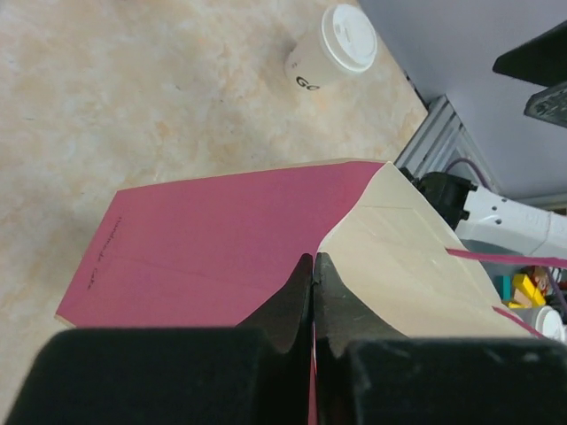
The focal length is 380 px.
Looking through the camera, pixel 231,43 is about 52 cm away.
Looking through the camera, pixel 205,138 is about 49 cm away.
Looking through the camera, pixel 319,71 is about 50 cm away.
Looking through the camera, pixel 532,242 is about 46 cm away.
